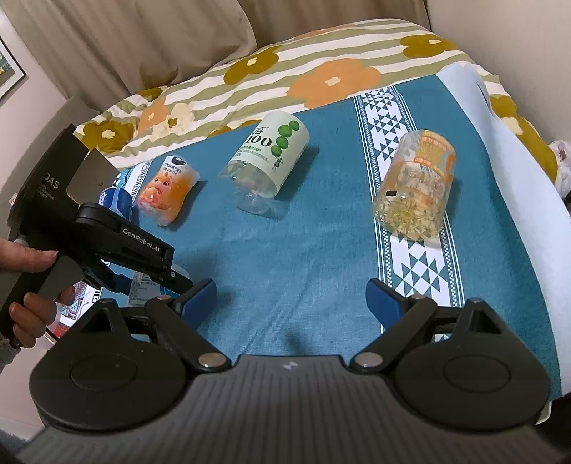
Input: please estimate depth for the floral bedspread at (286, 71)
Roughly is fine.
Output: The camera is 88 centimetres from the floral bedspread at (286, 71).
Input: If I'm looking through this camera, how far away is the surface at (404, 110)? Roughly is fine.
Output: I'd estimate 31 centimetres.
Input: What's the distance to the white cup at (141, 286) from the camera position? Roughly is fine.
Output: The depth is 22 centimetres.
